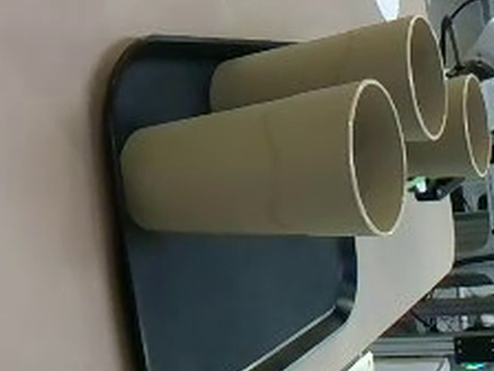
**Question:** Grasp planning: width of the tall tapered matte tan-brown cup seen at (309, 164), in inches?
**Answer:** Looks like 2.8 inches.

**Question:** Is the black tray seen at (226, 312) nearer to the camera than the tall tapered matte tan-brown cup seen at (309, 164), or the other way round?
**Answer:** The tall tapered matte tan-brown cup, I think.

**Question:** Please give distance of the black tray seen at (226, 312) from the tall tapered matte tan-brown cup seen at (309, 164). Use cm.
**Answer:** Estimated: 20.9 centimeters.

